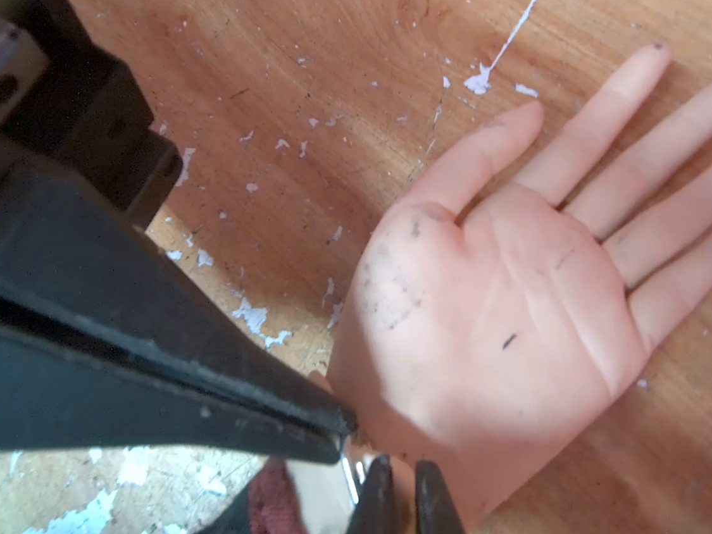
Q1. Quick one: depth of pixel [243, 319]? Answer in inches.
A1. 7.1 inches

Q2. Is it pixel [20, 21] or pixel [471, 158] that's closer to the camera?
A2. pixel [20, 21]

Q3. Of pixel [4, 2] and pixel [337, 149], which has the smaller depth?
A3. pixel [4, 2]

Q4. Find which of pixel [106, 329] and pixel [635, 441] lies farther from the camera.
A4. pixel [635, 441]

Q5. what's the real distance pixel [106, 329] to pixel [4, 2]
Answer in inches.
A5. 2.3 inches

